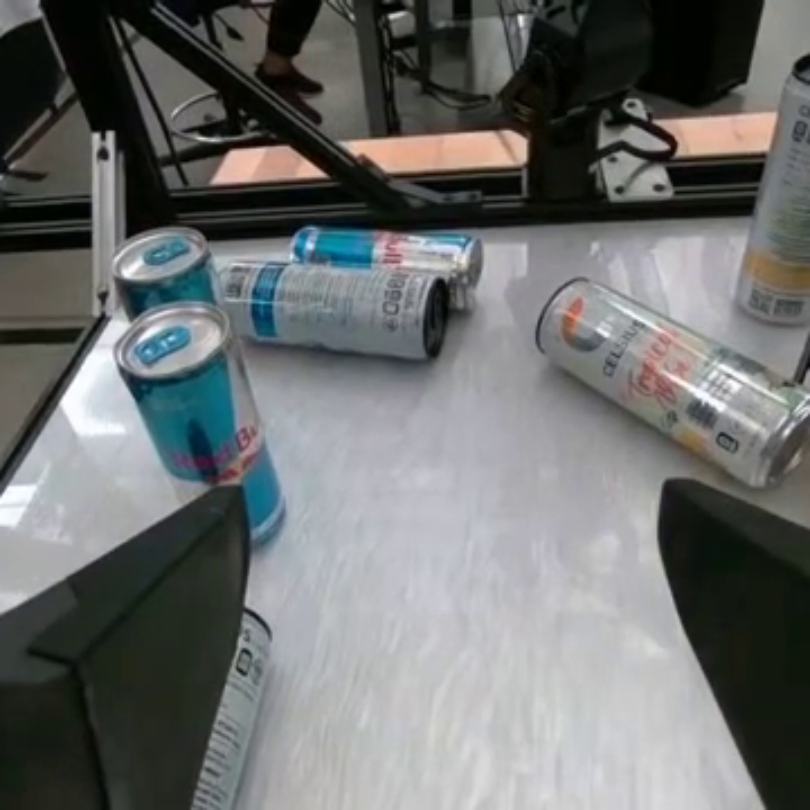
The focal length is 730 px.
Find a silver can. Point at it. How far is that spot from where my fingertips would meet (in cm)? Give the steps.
Where the fingertips would meet: pixel (454, 523), depth ≈ 10.9 cm
Silver can: pixel (734, 412), depth ≈ 36.4 cm
Ahead = object depth - fingertip depth = 36.4 - 10.9 = 25.5 cm
Right of the fingertips ≈ 16.6 cm
Down from the fingertips ≈ -1.2 cm
Total distance = sqrt(ahead^2 + right^2 + down^2) = sqrt(25.5^2 + 16.6^2 + (-1.2)^2) = 30.5 cm
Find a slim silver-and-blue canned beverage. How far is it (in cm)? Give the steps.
Pixel: (165, 273)
Edge pixels: (112, 280), (212, 261)
Apparent span = sqrt((212 - 112)^2 + (280 - 261)^2) = 102 px
Real span ≈ 5.1 cm
Distance from the camera = focal length * real span / apparent span = 730 * 5.1 / 102 = 36.5 cm
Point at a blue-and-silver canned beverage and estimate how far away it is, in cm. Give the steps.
Pixel: (178, 349)
Edge pixels: (159, 449), (252, 405)
Apparent span = sqrt((252 - 159)^2 + (449 - 405)^2) = 103 px
Real span ≈ 4.8 cm
Distance from the camera = focal length * real span / apparent span = 730 * 4.8 / 103 = 34.0 cm
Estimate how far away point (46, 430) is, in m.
0.496
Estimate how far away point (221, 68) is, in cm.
56.3
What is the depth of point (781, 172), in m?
0.415
